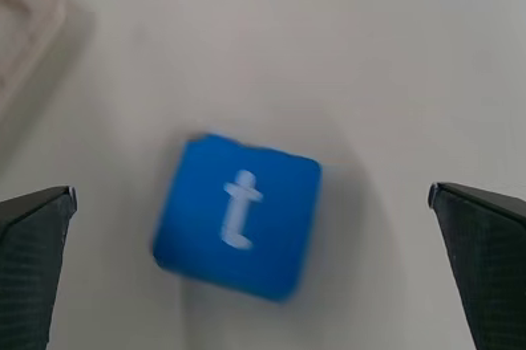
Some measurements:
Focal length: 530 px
1. I'd like to know the width of the small blue block. (Unit: meters) Tell me briefly.
Probably around 0.03 m.
